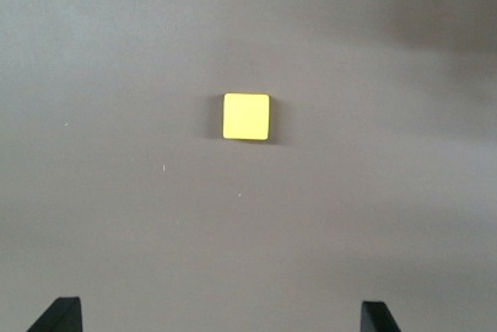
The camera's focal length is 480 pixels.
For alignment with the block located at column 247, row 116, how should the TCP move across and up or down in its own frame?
Move 0.3 cm to the right and 4.3 cm up.
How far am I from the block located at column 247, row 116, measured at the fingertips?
My estimate: 36.8 cm.
